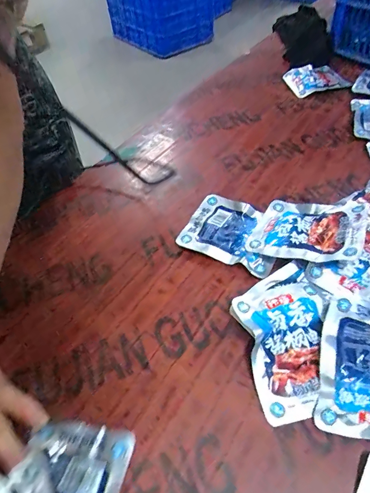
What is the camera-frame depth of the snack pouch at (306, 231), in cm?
42.3
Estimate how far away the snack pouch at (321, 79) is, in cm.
80.9
